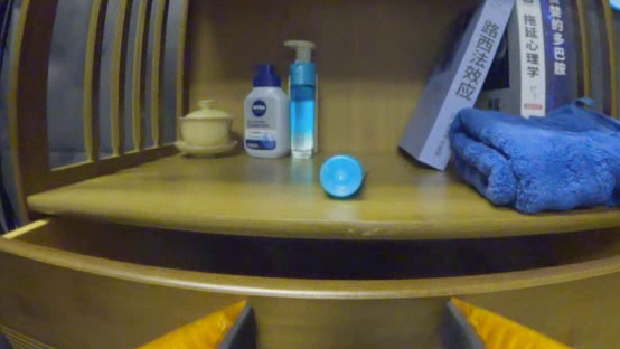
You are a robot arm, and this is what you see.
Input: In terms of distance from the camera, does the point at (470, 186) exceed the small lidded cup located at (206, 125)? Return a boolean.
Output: false
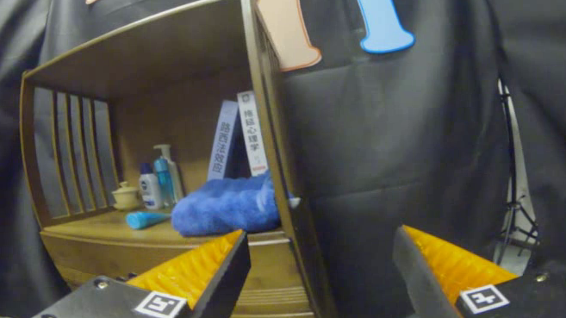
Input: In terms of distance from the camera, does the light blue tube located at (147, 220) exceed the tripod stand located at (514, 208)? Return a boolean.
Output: false
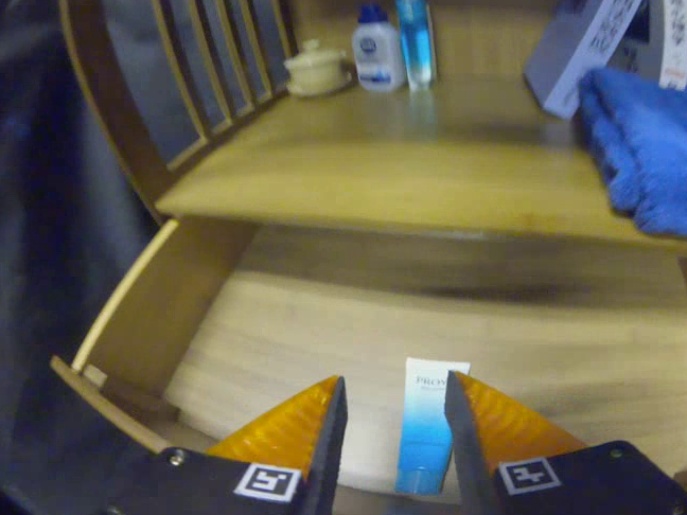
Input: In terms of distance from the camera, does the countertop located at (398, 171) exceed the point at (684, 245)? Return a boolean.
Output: true
